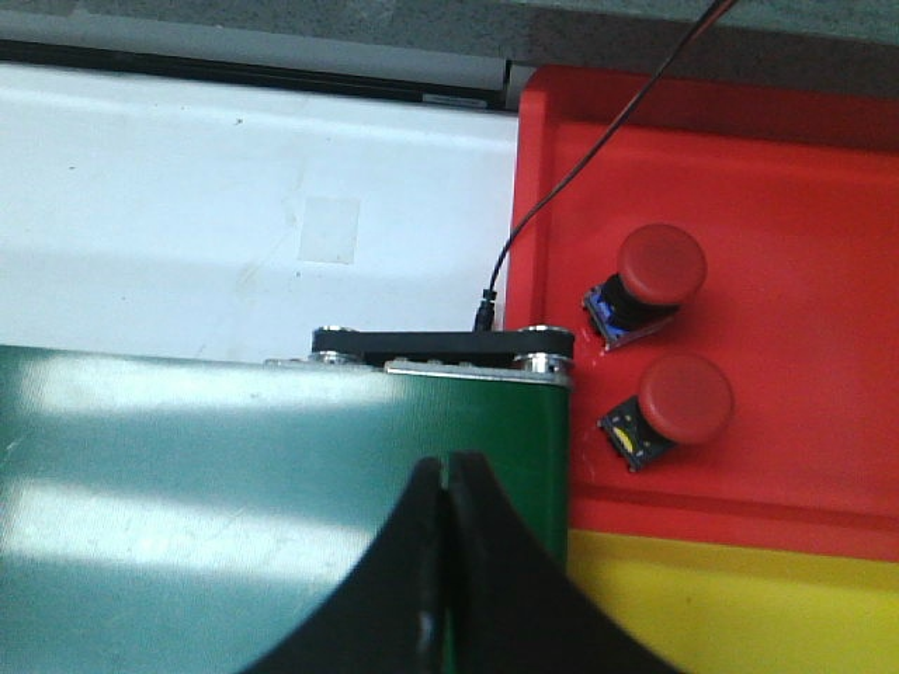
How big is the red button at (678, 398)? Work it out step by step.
Physical span ≈ 3.7 cm
Opposite edges: (638, 398), (732, 398)
Span in pixels = 732 - 638 = 94 px
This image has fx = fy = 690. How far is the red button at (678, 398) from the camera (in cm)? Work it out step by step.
Depth = focal length × physical span / span in pixels = 690 × 3.7 / 94 = 27.2 cm
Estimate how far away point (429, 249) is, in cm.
38.3
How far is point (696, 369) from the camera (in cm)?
28.1
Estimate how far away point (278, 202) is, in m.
0.39
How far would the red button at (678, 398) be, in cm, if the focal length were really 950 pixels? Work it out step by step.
Depth = focal length × physical span / span in pixels = 950 × 3.7 / 94 = 37.4 cm
